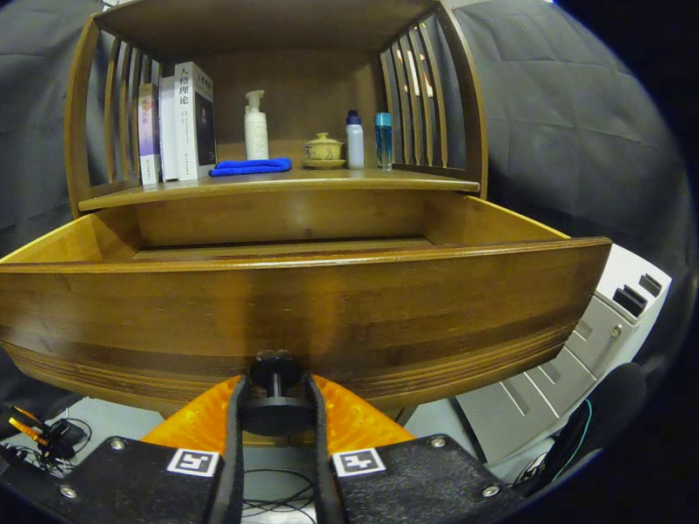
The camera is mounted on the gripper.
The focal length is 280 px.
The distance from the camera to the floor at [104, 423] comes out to 59.2 centimeters.
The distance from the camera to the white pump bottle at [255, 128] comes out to 46.5 centimeters.
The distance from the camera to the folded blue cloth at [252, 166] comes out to 45.7 centimeters.
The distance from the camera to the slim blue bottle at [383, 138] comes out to 54.4 centimeters.
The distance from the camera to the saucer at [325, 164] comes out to 51.3 centimeters.
